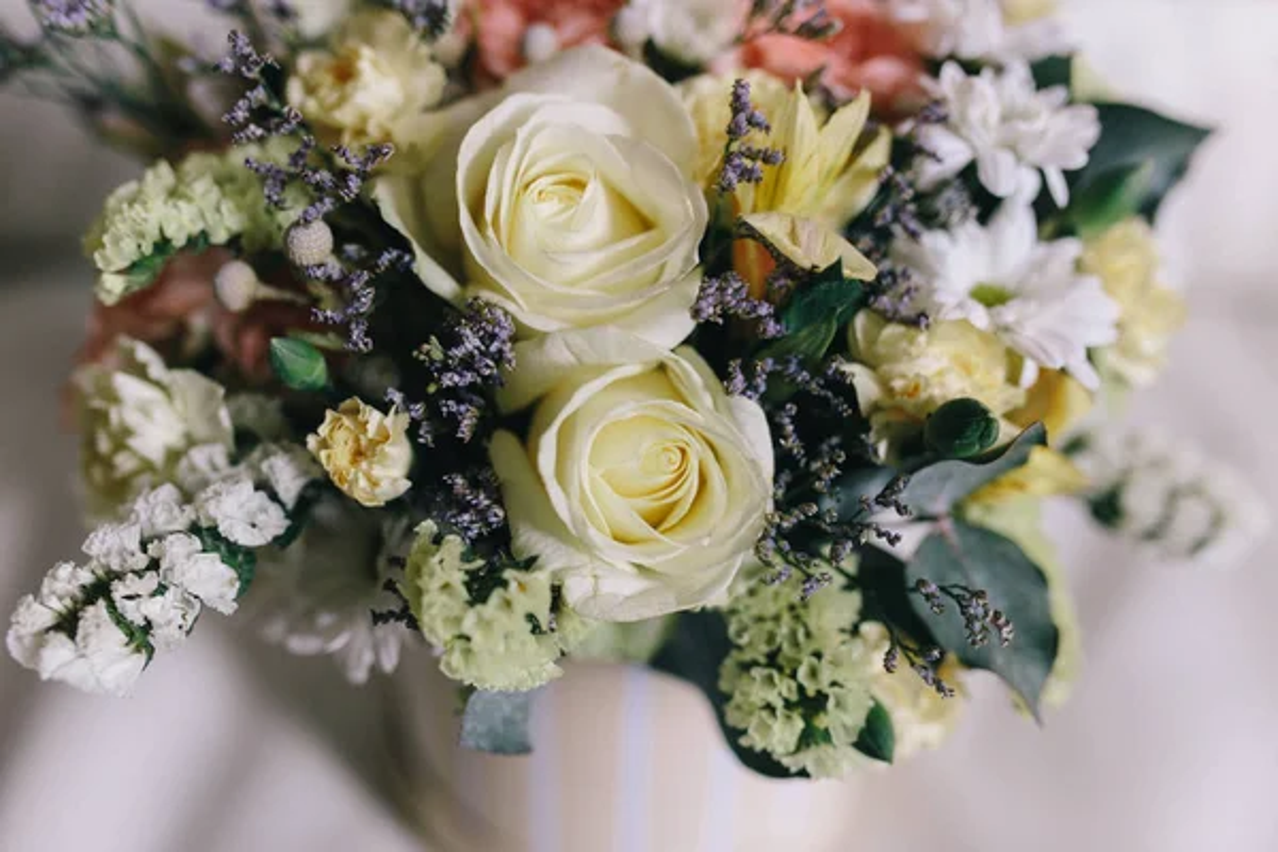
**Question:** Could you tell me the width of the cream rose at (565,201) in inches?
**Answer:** 2.8 inches

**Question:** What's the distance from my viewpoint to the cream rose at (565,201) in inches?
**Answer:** 14.2 inches

